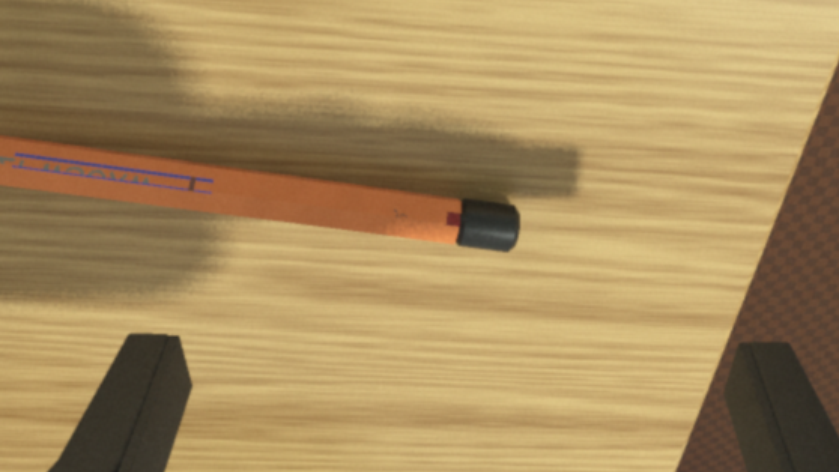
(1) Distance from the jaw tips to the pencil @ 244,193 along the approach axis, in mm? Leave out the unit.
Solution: 33
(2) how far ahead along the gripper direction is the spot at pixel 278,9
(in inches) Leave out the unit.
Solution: 1.6
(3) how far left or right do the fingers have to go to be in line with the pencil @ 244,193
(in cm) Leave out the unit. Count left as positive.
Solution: +3.6
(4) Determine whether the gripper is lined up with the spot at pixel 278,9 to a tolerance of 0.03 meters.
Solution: no
